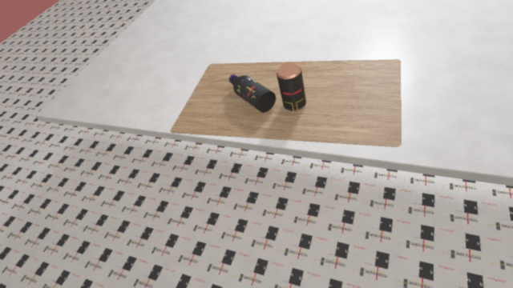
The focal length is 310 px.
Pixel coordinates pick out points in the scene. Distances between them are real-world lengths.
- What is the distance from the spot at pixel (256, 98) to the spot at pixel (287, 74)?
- 0.11 meters
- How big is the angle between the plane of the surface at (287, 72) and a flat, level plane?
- 1 deg
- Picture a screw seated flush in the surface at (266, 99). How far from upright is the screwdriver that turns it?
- 90 deg
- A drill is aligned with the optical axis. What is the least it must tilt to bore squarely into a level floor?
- 43 deg
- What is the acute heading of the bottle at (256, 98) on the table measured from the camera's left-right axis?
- 52 deg
